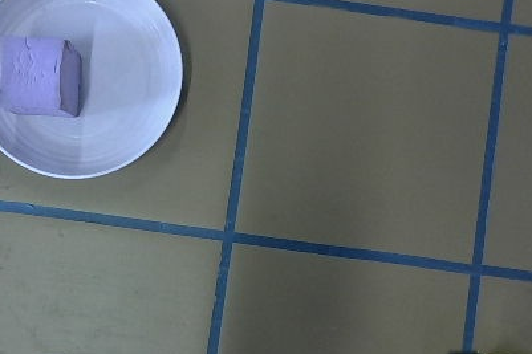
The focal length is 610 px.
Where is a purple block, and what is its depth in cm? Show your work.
Location: (40, 68)
Edges: (0, 74), (79, 78)
Size in pixels = √((79 − 0)² + (78 − 74)²) = 79 px
Actual size ≈ 7.2 cm
Depth = focal length × actual size ÷ size in pixels = 610 × 7.2 ÷ 79 = 55.6 cm
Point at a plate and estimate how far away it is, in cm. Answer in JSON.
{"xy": [112, 20], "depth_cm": 59.5}
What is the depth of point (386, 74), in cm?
60.1
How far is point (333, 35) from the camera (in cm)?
60.2
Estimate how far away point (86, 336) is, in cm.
58.0
